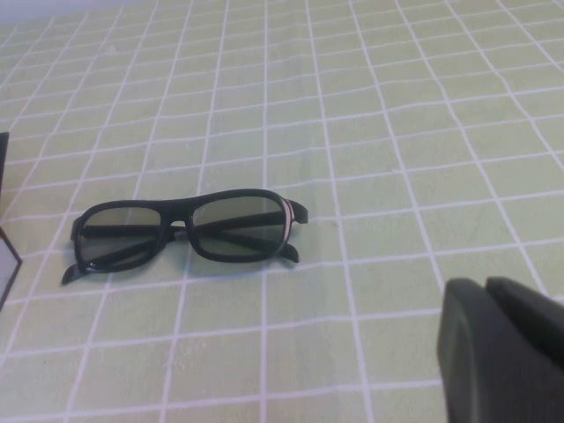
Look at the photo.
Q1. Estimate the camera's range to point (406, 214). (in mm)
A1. 337

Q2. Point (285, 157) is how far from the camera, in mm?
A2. 404

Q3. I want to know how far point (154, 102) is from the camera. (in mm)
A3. 501

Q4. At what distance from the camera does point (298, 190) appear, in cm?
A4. 37.2

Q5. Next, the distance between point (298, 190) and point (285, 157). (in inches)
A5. 1.7

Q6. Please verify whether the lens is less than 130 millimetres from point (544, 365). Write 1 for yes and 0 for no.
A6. 1

